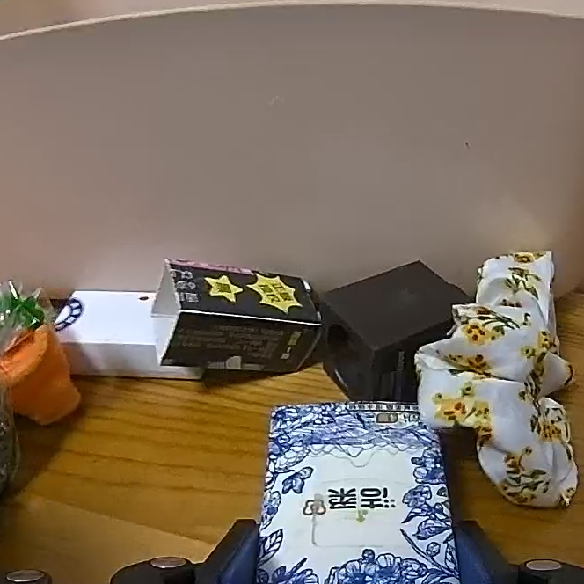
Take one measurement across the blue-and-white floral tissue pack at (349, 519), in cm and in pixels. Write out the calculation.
Actual span ≈ 4.0 cm
Endpoints: (260, 519), (450, 519)
Span in the image = 450 - 260 = 190 px
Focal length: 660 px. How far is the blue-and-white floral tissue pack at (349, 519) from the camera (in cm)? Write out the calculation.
Distance from the camera = focal length × actual span / span in the image = 660 × 4.0 / 190 = 13.9 cm
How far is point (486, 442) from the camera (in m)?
0.171
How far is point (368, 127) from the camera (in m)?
0.183
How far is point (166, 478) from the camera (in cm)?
19.2
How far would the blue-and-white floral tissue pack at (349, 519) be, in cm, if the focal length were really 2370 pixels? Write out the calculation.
Distance from the camera = focal length × actual span / span in the image = 2370 × 4.0 / 190 = 49.9 cm
